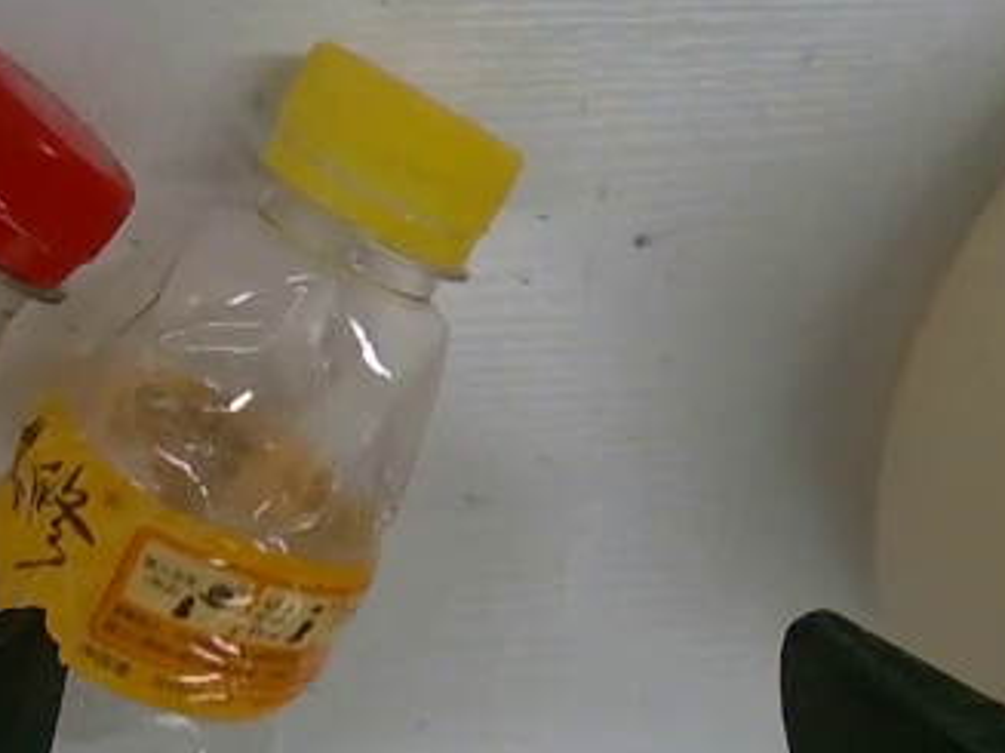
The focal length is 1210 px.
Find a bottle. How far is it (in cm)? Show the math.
Position in the image: (192, 508)
Edge pixels: (15, 452), (351, 612)
Size in pixels = sqrt((351 - 15)**2 + (612 - 452)**2) = 372 px
Physical size ~ 5.1 cm
Distance from the camera = focal length * physical size / size in pixels = 1210 * 5.1 / 372 = 16.6 cm
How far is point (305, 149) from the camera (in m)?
0.16
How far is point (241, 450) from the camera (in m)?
0.17
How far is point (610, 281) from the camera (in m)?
0.20
